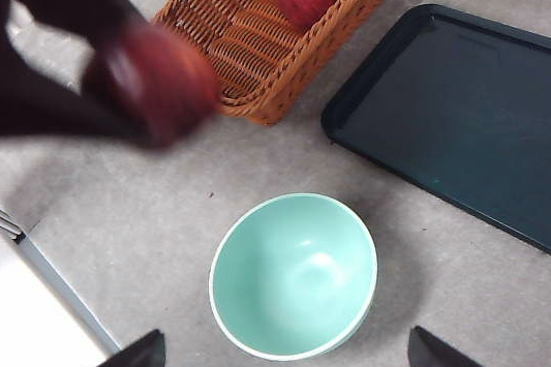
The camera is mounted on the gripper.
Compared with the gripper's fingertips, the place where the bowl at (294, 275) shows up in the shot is higher.
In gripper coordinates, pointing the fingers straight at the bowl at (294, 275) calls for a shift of 0.6 cm right and 9.5 cm down.
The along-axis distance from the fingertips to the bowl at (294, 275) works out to 22.9 cm.
